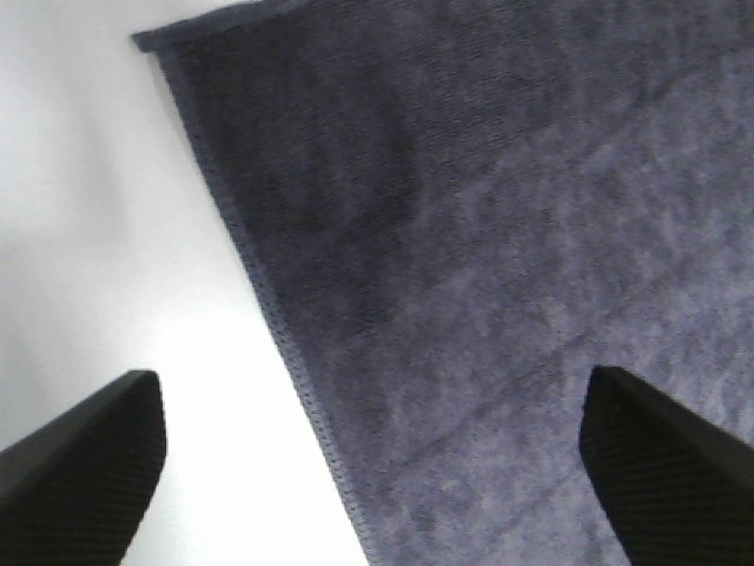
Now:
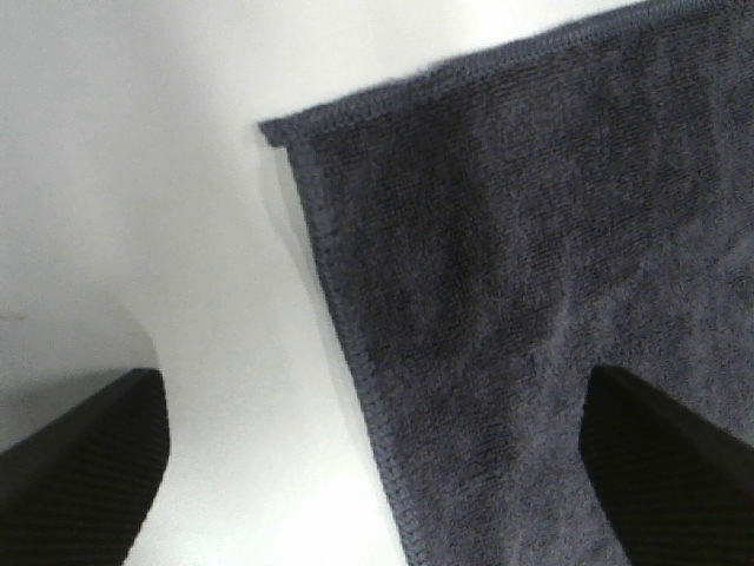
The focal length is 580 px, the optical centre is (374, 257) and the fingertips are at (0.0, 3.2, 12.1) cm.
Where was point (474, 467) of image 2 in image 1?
[352, 326]
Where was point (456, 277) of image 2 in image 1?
[319, 166]
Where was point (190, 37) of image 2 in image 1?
out of view
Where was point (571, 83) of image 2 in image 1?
[409, 3]
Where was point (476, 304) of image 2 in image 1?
[341, 189]
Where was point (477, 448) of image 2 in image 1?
[354, 311]
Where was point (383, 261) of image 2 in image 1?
[250, 148]
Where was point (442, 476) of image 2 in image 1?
[323, 331]
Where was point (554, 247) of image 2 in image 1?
[408, 143]
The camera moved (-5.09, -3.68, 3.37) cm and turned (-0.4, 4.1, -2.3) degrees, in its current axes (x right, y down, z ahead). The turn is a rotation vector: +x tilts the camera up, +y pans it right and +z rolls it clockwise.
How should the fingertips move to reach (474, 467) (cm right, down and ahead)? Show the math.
Same point in image 1: (352, 326)
Lens distortion: small
Without the rotation = (352, 326) rotated by (0.4, -4.1, 2.3) degrees = (308, 320)
Disparity in x = 308 - 474 = -166 px
Pixels from centre = 308 - 374 = -66 px
Depth = (focal length * move right - pixels from centre * move ahead) / disparity = (580 * (-5.09) - (-66) * 3.37) / (-166) = (-2952.2 - (-222.42)) / (-166) = -2729.78 / (-166) = 16.4 cm
Right of the camera = (x - centre x) * depth / focal length = (474 - 374) * 16.4 / 580 = 2.8 cm
Down from the camera = (y - centre y) * depth / focal length = (467 - 257) * 16.4 / 580 = 5.9 cm
Offset = (right, down, depth) - fingertips = (2.8, 5.9, 16.4) - (0.0, 3.2, 12.1) = (2.8, 2.7, 4.3) cm
Between the fingers? no
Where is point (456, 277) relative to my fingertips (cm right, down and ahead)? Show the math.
Same point in image 1: (319, 166)
Lens distortion: small
Without the rotation = (319, 166) rotated by (0.4, -4.1, 2.3) degrees = (281, 158)
Disparity in x = 281 - 456 = -175 px
Pixels from centre = 281 - 374 = -93 px
Depth = (focal length * move right - pixels from centre * move ahead) / disparity = (580 * (-5.09) - (-93) * 3.37) / (-175) = (-2952.2 - (-313.41)) / (-175) = -2638.79 / (-175) = 15.1 cm
Right of the camera = (x - centre x) * depth / focal length = (456 - 374) * 15.1 / 580 = 2.1 cm
Down from the camera = (y - centre y) * depth / focal length = (277 - 257) * 15.1 / 580 = 0.5 cm
Offset = (right, down, depth) - fingertips = (2.1, 0.5, 15.1) - (0.0, 3.2, 12.1) = (2.1, -2.7, 3.0) cm
Between the fingers? no
